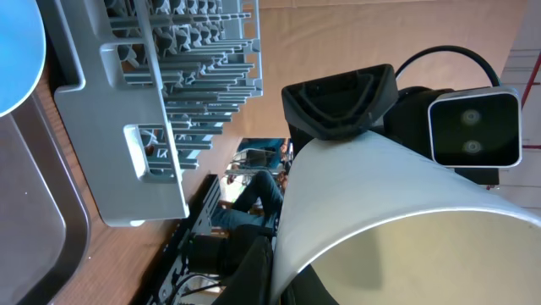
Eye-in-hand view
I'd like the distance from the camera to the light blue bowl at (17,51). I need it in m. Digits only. 0.176
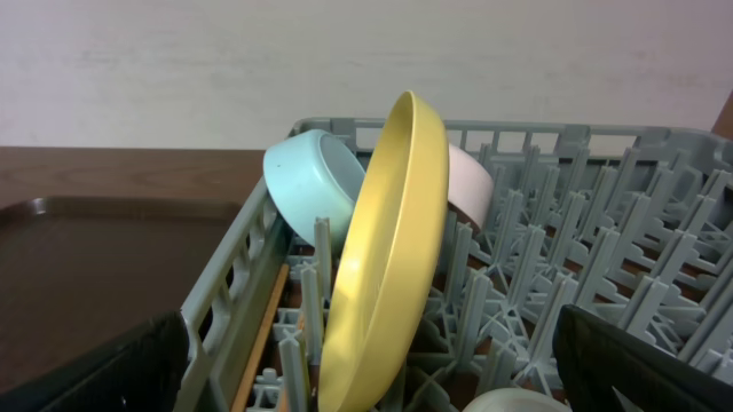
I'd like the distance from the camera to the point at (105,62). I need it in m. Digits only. 0.545
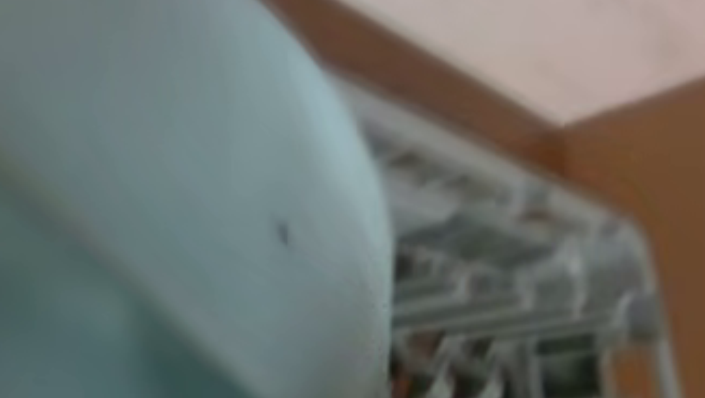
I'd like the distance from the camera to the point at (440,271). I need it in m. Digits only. 0.384
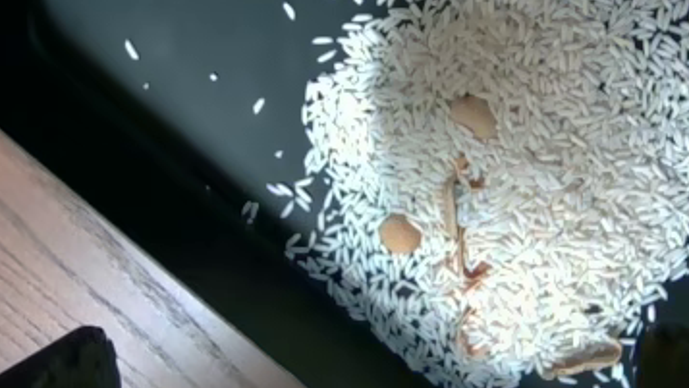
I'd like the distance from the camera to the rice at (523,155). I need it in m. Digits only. 0.196
